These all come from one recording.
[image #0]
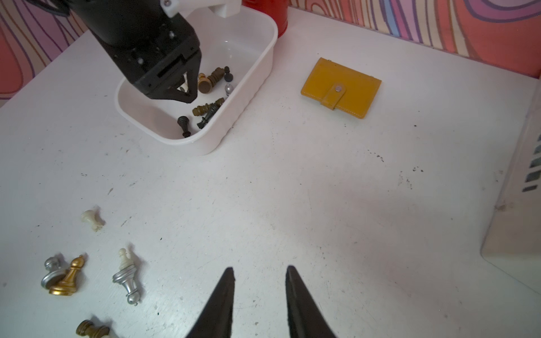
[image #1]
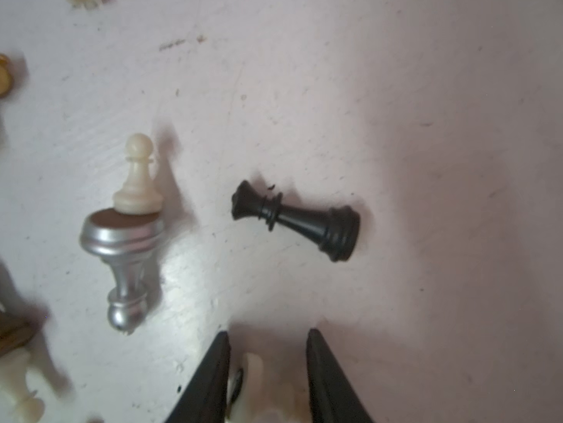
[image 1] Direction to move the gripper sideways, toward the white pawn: left.
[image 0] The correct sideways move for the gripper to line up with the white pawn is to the left.
